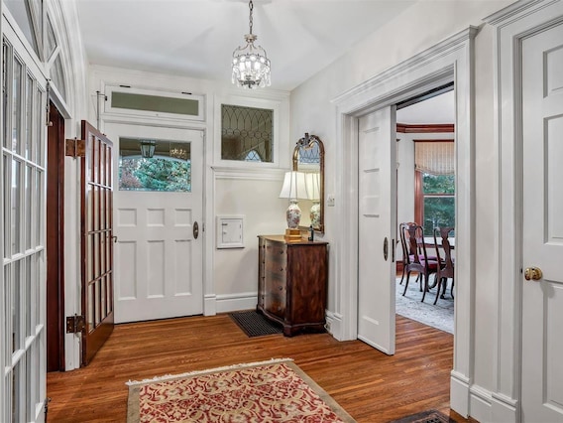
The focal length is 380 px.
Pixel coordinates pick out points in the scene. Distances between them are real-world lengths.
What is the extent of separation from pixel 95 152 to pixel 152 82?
1272 mm

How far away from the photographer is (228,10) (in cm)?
275

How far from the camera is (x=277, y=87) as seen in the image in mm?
4447

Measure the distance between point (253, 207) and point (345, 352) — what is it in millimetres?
2004

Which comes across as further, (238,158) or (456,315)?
(238,158)

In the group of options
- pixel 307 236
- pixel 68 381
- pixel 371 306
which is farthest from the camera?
pixel 307 236

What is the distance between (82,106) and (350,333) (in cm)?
304

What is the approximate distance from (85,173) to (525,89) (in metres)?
2.94

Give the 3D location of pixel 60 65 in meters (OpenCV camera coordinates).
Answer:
(-1.46, -0.97, 2.53)

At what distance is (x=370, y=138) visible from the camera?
3.35 m

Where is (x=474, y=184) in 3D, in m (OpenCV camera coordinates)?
(1.12, -0.16, 2.18)

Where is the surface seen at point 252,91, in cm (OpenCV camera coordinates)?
(-34, -139, 444)

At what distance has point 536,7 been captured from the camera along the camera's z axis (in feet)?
6.00

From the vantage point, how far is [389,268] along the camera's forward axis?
122 inches

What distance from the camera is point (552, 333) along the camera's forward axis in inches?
72.1

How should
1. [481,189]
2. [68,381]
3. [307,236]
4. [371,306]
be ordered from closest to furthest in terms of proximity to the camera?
[481,189] → [68,381] → [371,306] → [307,236]

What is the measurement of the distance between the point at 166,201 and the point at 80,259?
1331mm

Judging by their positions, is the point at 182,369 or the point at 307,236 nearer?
the point at 182,369

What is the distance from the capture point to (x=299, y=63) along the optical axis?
12.2 feet

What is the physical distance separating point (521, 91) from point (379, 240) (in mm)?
1593

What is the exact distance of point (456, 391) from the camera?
2263 mm

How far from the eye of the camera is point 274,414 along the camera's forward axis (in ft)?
7.17

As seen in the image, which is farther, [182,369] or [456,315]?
[182,369]
